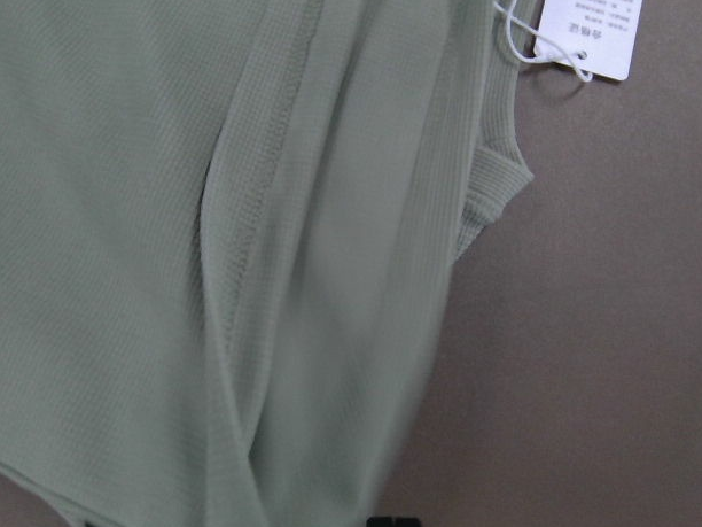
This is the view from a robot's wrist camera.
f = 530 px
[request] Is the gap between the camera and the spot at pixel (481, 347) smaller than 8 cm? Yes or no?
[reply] No.
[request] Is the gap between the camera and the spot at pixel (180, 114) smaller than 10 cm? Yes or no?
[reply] No.
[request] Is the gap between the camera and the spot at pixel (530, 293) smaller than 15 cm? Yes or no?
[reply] No.
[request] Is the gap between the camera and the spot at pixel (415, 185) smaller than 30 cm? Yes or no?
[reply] Yes.
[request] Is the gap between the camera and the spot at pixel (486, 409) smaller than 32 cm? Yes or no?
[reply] Yes.
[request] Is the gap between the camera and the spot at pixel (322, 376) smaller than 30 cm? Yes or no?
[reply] Yes.
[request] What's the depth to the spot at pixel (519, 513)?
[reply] It's 19.2 cm away.
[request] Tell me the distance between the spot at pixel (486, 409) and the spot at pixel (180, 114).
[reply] 16.2 cm
